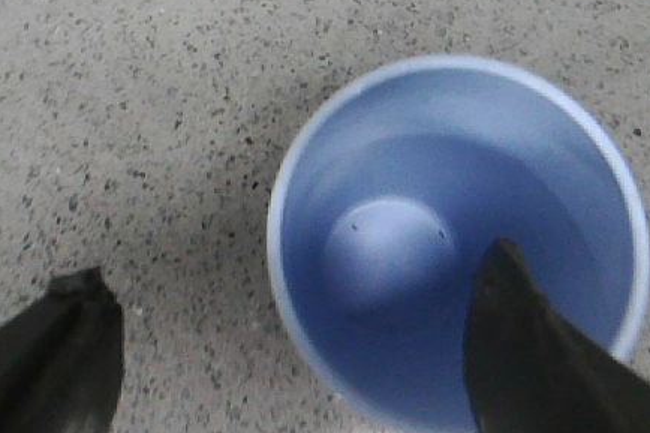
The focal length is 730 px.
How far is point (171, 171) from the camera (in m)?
0.26
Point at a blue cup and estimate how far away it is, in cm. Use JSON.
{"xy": [439, 155], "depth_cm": 21.8}
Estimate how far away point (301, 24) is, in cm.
27.3
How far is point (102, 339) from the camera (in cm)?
10.1
